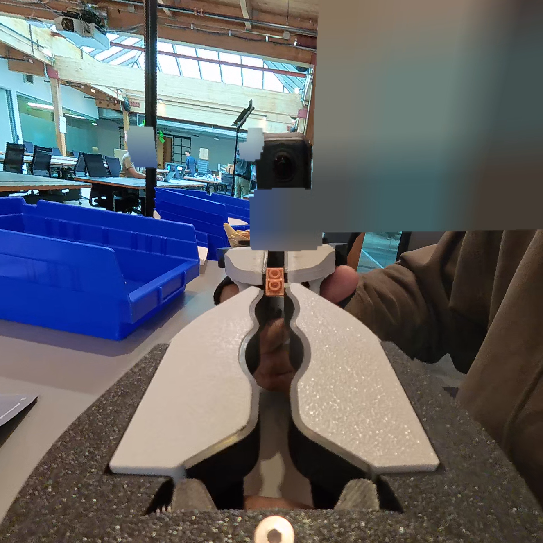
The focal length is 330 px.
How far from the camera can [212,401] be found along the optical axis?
74 millimetres

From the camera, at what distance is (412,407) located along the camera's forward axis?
0.233ft

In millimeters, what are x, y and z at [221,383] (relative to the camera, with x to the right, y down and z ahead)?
(-12, 28, 79)

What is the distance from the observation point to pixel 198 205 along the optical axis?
919mm

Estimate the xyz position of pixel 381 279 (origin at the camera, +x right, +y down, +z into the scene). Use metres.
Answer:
(0.132, 0.012, 0.395)

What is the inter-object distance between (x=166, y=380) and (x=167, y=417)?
1.2 centimetres

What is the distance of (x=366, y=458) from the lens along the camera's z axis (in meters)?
0.060

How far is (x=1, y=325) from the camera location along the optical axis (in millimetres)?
352

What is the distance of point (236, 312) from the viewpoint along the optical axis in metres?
0.108

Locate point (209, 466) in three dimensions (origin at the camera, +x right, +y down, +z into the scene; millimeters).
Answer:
(-13, 39, 62)

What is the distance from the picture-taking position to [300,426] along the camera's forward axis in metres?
0.067

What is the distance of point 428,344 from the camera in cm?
39.1

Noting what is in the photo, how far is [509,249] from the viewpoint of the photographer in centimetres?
29.7

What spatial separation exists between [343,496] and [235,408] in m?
0.029
